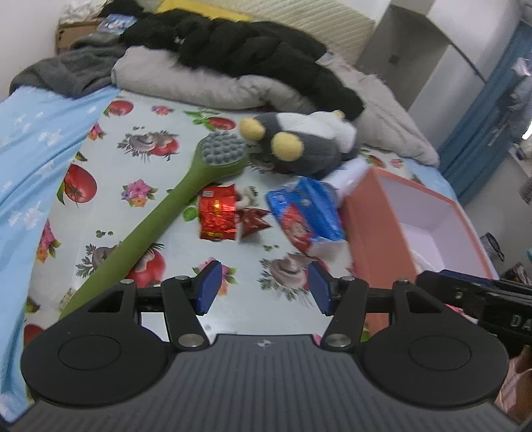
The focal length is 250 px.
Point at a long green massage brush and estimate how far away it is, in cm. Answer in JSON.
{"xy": [220, 155], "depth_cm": 41.7}
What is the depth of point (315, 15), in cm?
143.4
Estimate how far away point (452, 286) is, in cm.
12.9
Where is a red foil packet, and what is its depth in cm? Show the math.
Position in the image: (218, 218)
Edges: (199, 212), (235, 212)
Size in pixels = 235 - 199 = 36 px
Actual size ≈ 5.6 cm
Distance from the camera = focal length · actual size / size in pixels = 250 · 5.6 / 36 = 38.9 cm
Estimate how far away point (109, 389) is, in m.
0.035
